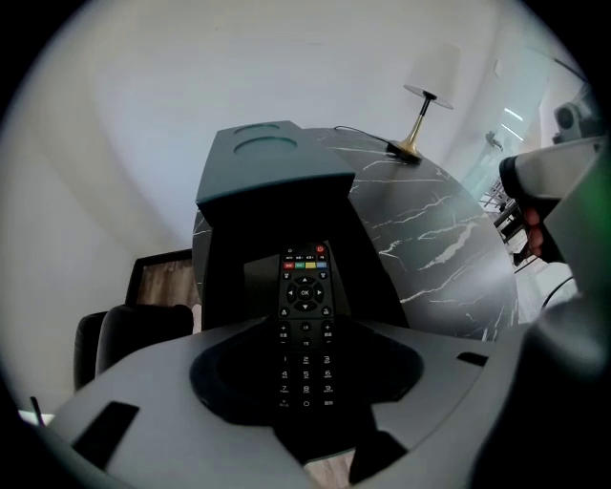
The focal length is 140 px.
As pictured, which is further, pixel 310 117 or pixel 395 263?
pixel 310 117

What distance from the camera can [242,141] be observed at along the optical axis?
17.5 cm

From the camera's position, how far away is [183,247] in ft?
2.578

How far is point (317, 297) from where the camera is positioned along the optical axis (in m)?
0.104

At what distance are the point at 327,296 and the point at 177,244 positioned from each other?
3.464 feet

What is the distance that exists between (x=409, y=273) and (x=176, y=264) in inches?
52.18

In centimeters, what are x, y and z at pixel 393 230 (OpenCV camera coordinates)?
(12.6, -2.0, 18.8)

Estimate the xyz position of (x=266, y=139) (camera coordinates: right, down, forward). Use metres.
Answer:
(-0.058, -0.153, 0.181)

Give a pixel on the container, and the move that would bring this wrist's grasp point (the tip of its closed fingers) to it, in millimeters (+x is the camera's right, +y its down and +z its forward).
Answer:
(278, 186), offset (-31, -102, 5)

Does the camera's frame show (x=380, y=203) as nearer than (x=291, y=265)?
No

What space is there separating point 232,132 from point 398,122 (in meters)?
0.680

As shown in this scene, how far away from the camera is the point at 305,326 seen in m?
0.096

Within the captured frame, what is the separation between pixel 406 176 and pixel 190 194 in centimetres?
81.8

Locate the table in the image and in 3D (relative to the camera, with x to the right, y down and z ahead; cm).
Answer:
(430, 239), at (19.5, -0.8, 18.6)

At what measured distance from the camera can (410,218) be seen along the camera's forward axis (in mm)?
208

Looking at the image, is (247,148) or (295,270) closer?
(295,270)

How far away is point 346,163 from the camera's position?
141mm

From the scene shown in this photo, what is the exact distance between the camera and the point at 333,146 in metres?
0.348

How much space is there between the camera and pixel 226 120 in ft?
1.190

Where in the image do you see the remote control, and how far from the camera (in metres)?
(305,287), 0.107 metres
